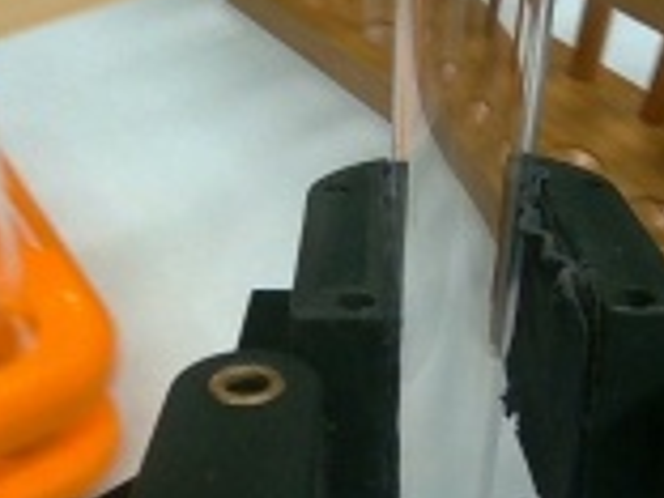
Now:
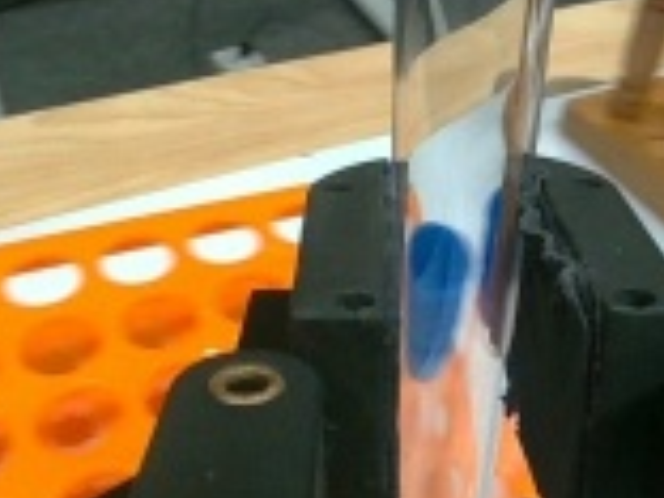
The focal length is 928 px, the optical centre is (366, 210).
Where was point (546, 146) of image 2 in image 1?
[212, 16]
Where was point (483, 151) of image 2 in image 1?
moved
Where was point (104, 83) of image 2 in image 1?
out of view
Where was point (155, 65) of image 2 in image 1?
out of view
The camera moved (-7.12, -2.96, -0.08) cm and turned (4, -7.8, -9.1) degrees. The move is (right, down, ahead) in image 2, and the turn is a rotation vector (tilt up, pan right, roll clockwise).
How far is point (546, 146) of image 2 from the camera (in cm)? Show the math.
Match in image 1: (212, 16)
Lens distortion: small
Corrected for the turn = (212, 16) rotated by (-4, 7.8, 9.1) degrees = (367, 73)
Shift in x = 367 − 546 = -179 px
Pixels from centre = 367 − 366 = 1 px
Depth = (focal length × move right − pixels from centre × move ahead) ÷ shift = (928 × (-7.12) − 1 × (-0.08)) ÷ (-179) = (-6607.36 − (-0.08)) ÷ (-179) = -6607.28 ÷ (-179) = 36.9 cm
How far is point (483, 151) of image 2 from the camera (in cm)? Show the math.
Match in image 1: it moved, so can't triangulate
Depth ≈ 7.6 cm
